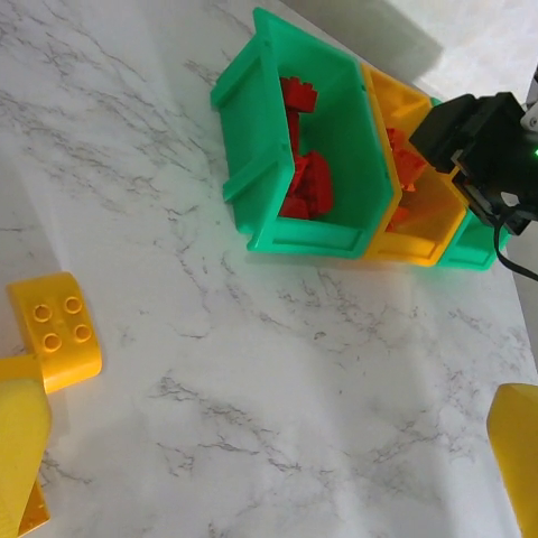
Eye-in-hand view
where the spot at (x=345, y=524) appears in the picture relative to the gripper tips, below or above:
below
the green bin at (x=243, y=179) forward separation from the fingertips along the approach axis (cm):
25
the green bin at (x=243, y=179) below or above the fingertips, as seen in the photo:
above
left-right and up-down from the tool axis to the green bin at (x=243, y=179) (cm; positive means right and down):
-2, 3
